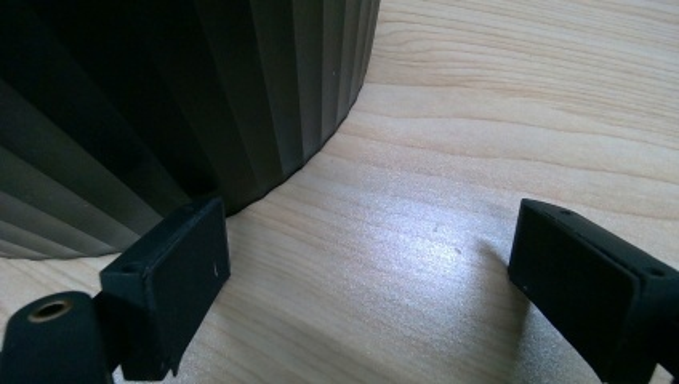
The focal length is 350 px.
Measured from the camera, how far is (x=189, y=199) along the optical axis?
0.257 feet

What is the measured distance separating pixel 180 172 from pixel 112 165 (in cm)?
1.4

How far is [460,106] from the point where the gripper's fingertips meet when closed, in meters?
0.056

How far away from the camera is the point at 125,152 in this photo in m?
0.062

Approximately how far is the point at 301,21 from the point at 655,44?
0.549 ft

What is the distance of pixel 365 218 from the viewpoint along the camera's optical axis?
10.8cm

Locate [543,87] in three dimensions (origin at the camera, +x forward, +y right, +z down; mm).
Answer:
(135, 80, -41)

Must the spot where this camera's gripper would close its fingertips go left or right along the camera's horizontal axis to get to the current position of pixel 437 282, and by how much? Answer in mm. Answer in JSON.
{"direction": "right", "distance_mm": 19}

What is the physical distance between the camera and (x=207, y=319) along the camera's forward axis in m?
0.093

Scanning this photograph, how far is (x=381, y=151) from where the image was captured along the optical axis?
120 millimetres

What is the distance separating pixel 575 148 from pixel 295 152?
0.320 ft

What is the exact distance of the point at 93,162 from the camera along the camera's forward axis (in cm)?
6.0

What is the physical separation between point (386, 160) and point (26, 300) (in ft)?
0.373

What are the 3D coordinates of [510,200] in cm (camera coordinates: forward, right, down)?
(11.1, 5.5, 0.3)

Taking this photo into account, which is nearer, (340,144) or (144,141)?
(144,141)

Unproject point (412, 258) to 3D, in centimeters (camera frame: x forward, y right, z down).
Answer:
(10.2, 2.1, 1.9)

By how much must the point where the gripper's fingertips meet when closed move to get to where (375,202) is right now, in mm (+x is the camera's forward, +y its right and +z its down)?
(-2, 3, -3)

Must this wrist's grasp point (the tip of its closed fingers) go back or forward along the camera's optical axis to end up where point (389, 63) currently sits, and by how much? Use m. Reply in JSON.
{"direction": "forward", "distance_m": 0.028}

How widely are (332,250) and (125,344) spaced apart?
0.057 meters

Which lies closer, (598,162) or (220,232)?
(220,232)

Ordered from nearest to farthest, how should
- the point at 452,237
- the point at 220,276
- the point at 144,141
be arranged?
1. the point at 144,141
2. the point at 220,276
3. the point at 452,237

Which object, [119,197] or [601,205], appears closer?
[119,197]

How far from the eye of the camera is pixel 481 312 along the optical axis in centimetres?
9.5

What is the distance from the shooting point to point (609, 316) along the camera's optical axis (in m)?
0.062

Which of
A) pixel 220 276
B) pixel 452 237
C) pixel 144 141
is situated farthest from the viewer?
pixel 452 237

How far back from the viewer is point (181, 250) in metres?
0.064

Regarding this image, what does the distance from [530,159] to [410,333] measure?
0.238 ft
